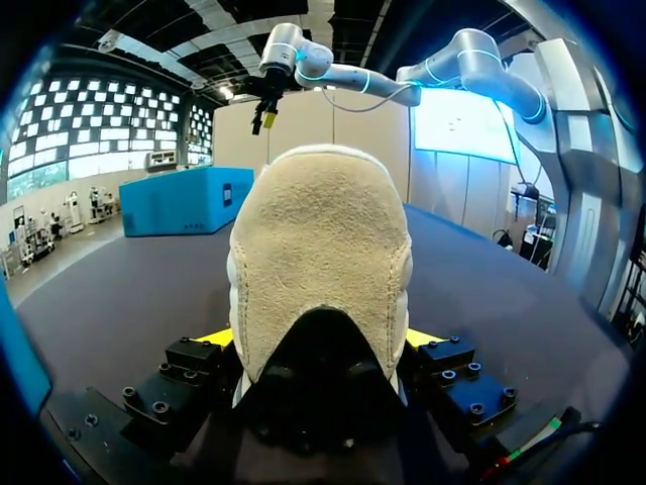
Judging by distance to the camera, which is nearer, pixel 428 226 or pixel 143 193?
pixel 143 193

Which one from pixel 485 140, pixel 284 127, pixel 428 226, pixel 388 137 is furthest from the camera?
pixel 284 127

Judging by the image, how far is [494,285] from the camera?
209 mm

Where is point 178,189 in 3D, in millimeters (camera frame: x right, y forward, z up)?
(-299, 362, 121)

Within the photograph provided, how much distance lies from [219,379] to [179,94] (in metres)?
7.01

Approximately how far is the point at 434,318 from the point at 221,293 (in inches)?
8.27

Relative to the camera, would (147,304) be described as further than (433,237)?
No

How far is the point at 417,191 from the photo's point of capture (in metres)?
2.07

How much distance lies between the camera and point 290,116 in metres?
2.12

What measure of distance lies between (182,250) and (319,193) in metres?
0.35

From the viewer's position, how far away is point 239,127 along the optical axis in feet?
7.38

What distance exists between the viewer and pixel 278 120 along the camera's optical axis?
85.54 inches

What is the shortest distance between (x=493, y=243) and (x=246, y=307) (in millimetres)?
526

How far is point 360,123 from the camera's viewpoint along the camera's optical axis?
1.96 metres

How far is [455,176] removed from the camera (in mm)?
1989

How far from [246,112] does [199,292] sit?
2747 millimetres

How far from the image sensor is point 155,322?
14.2cm

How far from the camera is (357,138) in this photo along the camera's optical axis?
6.663 feet

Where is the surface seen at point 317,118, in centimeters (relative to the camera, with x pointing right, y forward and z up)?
(-4.0, 205.9, 142.4)

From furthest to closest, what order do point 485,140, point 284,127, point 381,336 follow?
point 284,127 → point 485,140 → point 381,336

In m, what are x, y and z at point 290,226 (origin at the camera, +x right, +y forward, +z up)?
(-0.010, 0.071, 0.007)

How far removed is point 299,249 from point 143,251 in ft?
1.34

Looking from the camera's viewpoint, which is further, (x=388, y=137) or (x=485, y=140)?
(x=388, y=137)
